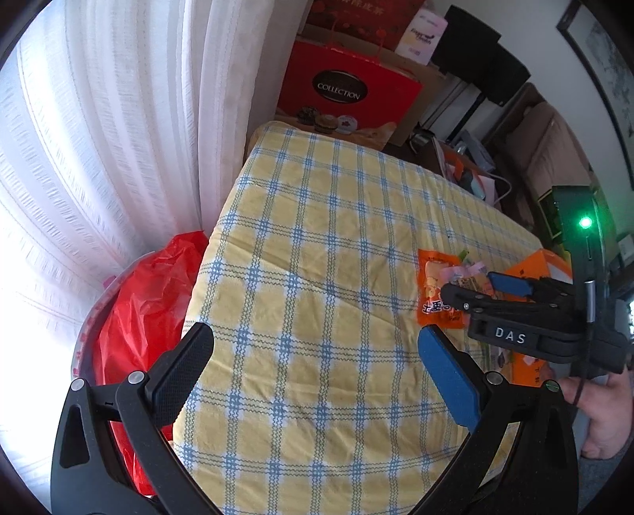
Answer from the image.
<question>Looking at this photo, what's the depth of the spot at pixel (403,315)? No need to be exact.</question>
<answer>Close to 19 centimeters.</answer>
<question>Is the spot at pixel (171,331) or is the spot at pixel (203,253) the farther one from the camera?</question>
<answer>The spot at pixel (203,253) is more distant.</answer>
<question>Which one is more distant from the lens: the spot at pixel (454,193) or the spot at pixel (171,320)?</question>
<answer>The spot at pixel (454,193) is farther.</answer>
